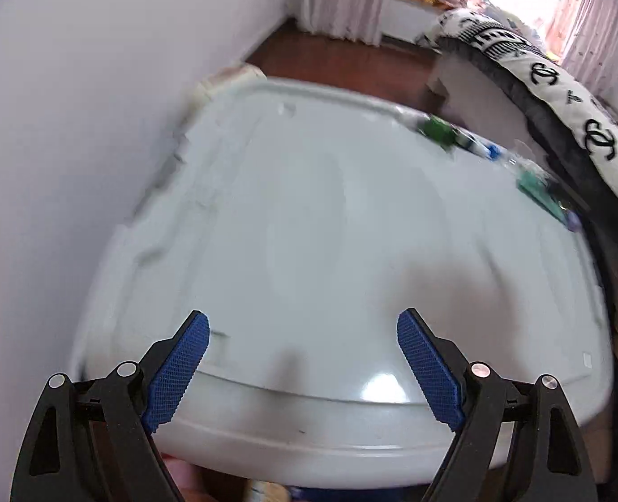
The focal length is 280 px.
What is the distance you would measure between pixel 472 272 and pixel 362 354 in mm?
146

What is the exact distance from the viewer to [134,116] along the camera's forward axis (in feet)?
1.394

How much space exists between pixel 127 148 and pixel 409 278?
54.8 cm

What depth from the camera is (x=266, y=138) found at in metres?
0.291

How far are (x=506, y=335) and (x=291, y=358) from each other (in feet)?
0.686

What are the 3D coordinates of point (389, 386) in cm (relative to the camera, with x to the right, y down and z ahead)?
(6.0, 10.1, 18.1)

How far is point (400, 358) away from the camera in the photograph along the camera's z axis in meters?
0.193

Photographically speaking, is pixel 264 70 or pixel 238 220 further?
pixel 264 70

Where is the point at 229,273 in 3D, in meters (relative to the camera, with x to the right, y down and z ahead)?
(-0.062, 0.018, 0.208)

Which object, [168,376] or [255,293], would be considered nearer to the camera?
[168,376]

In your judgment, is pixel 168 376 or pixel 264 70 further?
pixel 264 70

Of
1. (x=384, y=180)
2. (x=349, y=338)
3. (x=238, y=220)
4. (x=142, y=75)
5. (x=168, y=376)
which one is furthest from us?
(x=142, y=75)

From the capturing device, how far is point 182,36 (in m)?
0.469

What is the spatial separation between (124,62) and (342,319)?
1.784ft

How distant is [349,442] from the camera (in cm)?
15.8

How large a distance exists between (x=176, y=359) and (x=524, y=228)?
40.4 cm

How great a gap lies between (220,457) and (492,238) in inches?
13.28

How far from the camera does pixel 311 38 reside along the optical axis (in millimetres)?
1444

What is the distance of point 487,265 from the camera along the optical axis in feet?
0.820

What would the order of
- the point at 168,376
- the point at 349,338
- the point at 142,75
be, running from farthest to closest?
the point at 142,75 → the point at 349,338 → the point at 168,376

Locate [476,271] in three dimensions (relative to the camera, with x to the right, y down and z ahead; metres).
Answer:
(0.171, 0.022, 0.244)

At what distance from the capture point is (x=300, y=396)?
17.1cm

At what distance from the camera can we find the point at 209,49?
0.636m
